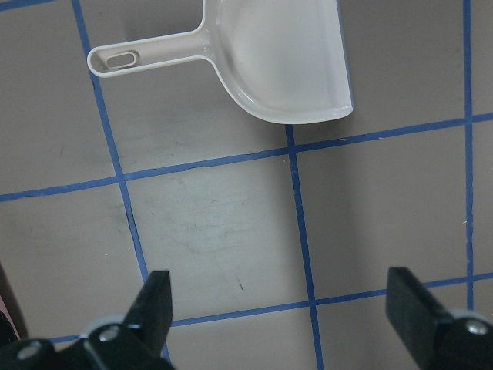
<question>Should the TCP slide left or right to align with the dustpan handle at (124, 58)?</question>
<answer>Left</answer>
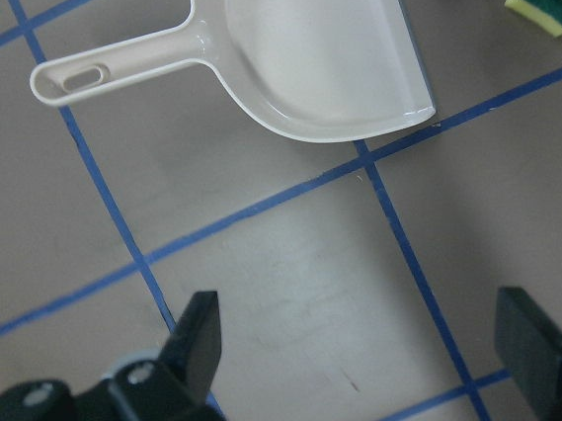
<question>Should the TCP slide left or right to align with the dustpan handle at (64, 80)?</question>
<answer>Left</answer>
